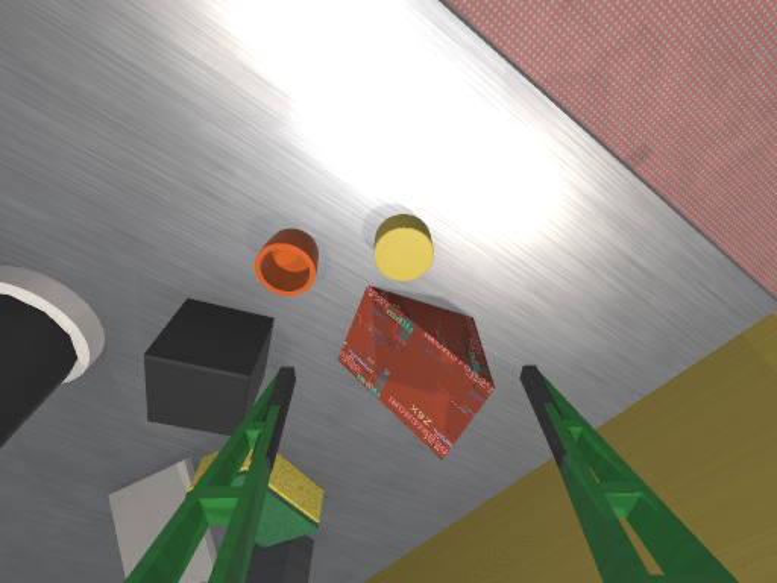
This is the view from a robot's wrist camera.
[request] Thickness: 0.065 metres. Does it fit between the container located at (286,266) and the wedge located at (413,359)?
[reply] no
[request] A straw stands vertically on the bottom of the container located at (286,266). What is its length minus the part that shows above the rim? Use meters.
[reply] 0.021
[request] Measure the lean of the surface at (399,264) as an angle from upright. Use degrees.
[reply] 90
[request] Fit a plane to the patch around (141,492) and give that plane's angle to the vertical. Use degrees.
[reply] 46
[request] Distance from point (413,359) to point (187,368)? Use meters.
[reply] 0.132
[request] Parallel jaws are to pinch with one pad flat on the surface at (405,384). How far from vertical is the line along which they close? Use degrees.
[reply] 40
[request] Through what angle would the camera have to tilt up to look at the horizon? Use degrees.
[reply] 57
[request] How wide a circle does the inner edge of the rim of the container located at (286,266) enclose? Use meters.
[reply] 0.028
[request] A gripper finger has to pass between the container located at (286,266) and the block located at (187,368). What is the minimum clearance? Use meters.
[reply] 0.038
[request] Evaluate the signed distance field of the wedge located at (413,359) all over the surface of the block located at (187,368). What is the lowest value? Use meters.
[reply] 0.051
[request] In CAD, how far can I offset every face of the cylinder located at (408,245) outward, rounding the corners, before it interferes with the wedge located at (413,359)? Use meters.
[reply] 0.021
